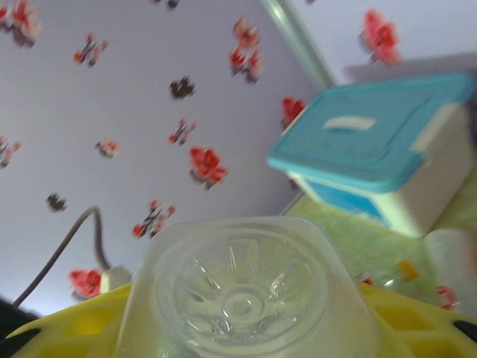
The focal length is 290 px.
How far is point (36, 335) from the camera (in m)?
0.06
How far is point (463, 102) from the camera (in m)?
0.41
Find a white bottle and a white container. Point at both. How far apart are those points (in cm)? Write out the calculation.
White bottle: pixel (452, 253), depth ≈ 39.7 cm
White container: pixel (381, 151), depth ≈ 43.5 cm
Gap in the image plane ≈ 16.7 cm
Depth gap = 43.5 - 39.7 = 3.8 cm
Distance = √(gap in the image plane² + depth gap²) = √(16.7² + 3.8²) = 17.1 cm
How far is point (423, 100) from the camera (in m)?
0.45
